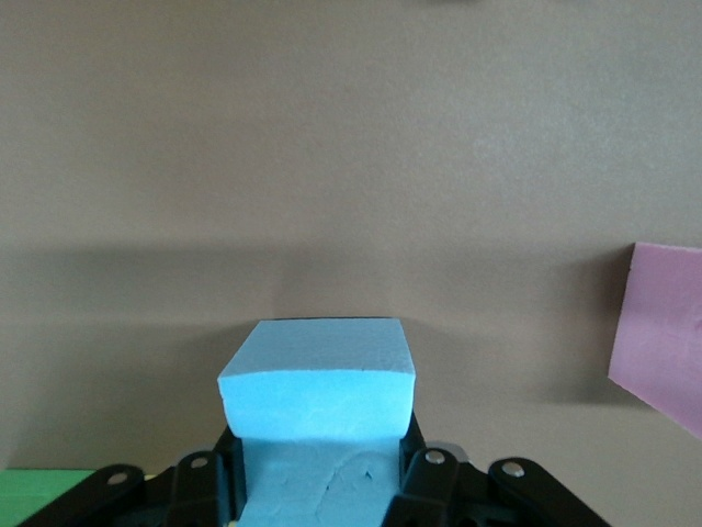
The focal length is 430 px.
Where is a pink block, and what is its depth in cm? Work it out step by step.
Pixel: (656, 356)
Endpoints: (655, 245), (655, 407)
Apparent size = 407 - 245 = 162 px
Actual size ≈ 6.3 cm
Depth = focal length * actual size / apparent size = 430 * 6.3 / 162 = 16.7 cm
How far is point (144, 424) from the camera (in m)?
0.20
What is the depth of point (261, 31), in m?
0.17
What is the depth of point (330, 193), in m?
0.18
